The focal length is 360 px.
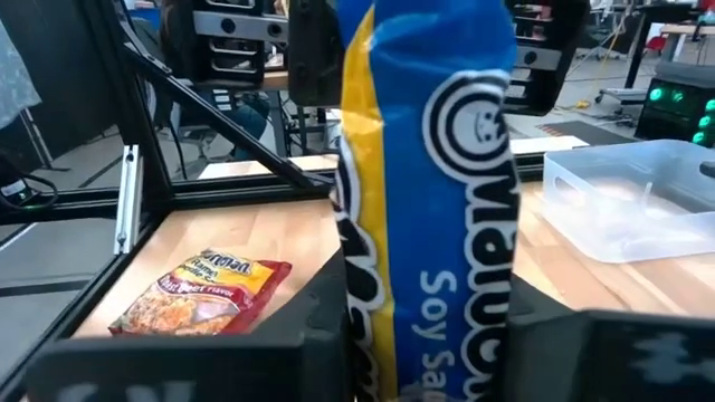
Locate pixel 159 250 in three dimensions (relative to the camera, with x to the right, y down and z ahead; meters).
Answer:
(-0.252, 0.065, 0.459)

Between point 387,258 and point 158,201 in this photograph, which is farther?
point 158,201

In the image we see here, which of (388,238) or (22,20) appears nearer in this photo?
(388,238)

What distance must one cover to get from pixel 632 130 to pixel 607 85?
133.5cm

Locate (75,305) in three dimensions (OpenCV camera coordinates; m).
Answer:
(-0.291, 0.109, 0.371)

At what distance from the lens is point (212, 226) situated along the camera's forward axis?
0.506 m

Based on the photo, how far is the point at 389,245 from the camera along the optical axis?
63 mm

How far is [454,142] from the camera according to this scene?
5.8 centimetres

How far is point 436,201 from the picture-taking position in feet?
0.198

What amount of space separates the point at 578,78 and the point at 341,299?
5268 mm

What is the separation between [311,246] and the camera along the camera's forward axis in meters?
0.450

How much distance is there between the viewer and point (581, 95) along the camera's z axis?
3.848 m

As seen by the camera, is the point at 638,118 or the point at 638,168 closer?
the point at 638,168

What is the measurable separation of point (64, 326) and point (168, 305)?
0.408 feet

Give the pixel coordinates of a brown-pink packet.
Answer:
(201, 293)

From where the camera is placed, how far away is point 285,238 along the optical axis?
1.537ft

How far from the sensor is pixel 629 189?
509 millimetres
